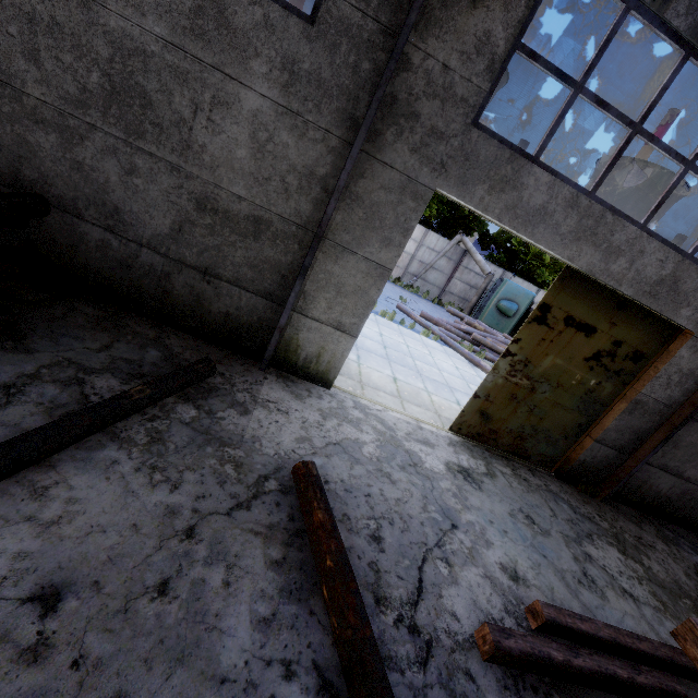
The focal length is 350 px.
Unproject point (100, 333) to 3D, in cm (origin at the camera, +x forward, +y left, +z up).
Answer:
(510, 363, 23)

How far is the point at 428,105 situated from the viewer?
15.8 feet

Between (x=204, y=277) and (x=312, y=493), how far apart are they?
385 cm

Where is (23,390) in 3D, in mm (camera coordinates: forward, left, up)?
(3730, 3480, -449)

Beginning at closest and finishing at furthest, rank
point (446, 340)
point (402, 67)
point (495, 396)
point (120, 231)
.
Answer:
point (402, 67)
point (120, 231)
point (495, 396)
point (446, 340)

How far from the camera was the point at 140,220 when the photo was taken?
5.32 metres

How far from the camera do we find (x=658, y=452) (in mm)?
7594

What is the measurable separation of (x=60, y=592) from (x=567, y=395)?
808 cm

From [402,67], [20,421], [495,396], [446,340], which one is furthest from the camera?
[446,340]

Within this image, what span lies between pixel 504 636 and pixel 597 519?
493cm

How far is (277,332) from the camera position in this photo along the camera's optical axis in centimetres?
588

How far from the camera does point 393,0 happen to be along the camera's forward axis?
4.36 metres

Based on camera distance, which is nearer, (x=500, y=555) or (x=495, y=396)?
(x=500, y=555)

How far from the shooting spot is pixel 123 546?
114 inches

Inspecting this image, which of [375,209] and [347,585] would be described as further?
[375,209]

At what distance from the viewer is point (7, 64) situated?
14.8 feet

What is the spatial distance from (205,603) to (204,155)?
5.37m

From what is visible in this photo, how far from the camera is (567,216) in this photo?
18.0 feet

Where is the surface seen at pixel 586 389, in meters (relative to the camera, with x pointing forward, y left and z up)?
(7.12, -4.84, -0.83)

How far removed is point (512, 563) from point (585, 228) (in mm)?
5183

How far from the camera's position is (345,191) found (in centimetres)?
525

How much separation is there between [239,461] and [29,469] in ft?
6.23

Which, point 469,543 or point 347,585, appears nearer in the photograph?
point 347,585
